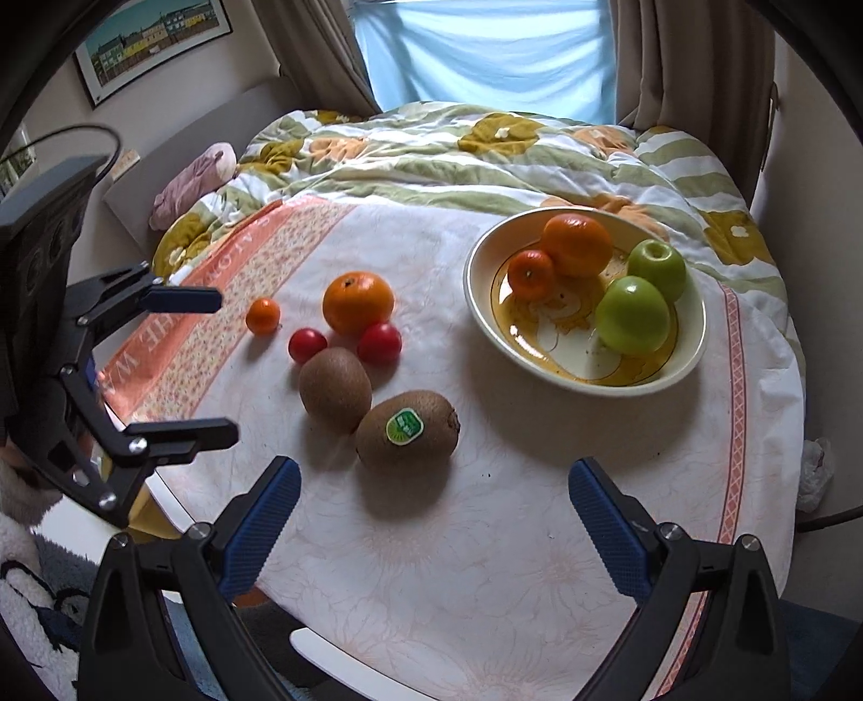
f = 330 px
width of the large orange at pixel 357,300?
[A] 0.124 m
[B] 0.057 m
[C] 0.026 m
B
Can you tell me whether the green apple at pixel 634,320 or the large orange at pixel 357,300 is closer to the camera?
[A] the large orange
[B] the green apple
B
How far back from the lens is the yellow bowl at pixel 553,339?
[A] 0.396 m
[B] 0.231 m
B
